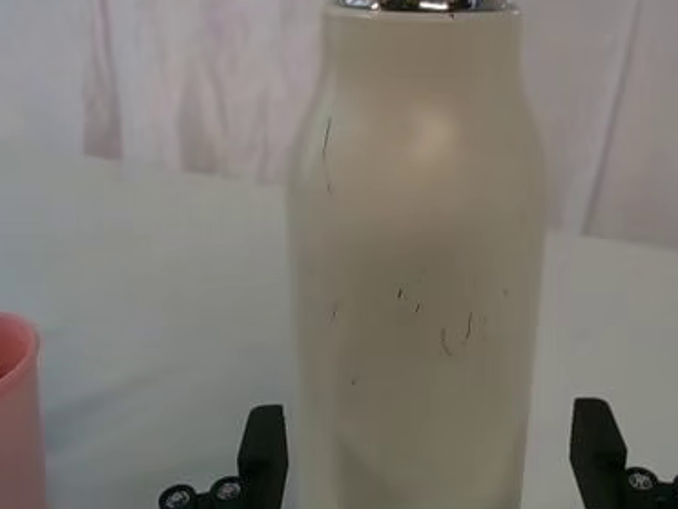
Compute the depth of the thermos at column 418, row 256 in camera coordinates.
The thermos at column 418, row 256 sits about 0.152 meters away.

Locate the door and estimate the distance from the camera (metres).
This image doesn't seem to have a door in it.

